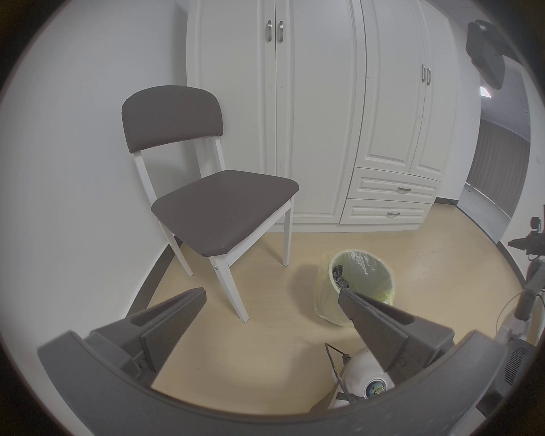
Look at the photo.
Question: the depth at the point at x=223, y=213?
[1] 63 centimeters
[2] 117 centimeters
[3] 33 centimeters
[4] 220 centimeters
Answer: [3]

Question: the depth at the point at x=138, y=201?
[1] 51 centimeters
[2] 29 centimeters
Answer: [1]

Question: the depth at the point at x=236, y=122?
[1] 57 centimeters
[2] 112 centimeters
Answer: [1]

